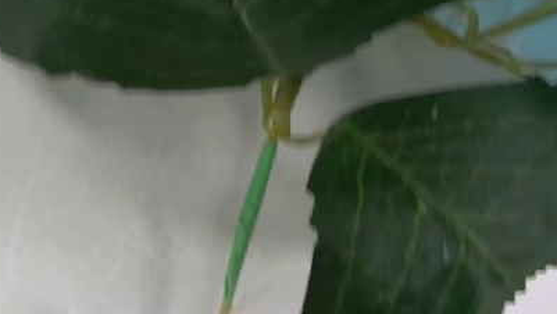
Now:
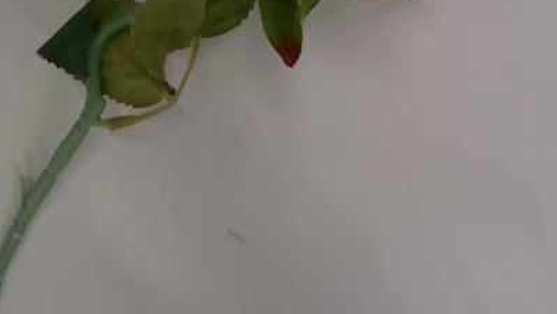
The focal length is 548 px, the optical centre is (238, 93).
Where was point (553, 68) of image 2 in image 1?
out of view
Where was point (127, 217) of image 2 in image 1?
out of view
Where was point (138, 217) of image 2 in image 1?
out of view
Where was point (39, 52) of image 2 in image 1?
out of view
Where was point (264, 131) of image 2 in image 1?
out of view
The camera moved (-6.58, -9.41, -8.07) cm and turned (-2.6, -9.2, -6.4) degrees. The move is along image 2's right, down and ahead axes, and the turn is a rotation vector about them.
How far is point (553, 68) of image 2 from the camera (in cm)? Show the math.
In image 1: out of view, so can't triangulate
Depth by eye: about 17.0 cm
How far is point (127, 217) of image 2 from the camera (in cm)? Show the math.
In image 1: out of view, so can't triangulate
Depth by eye: about 21.2 cm
